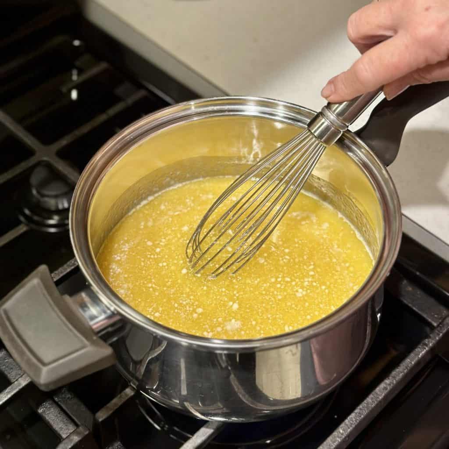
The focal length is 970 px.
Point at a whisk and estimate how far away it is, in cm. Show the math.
Pixel: (266, 192)
Endpoints: (194, 270), (379, 89)
Apparent size = √((379 - 194)² + (270 - 89)²) = 259 px
Actual size ≈ 17.1 cm
Depth = focal length × actual size / apparent size = 970 × 17.1 / 259 = 64.0 cm
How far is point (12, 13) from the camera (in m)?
0.805
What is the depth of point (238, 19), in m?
0.799
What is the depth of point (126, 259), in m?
0.650
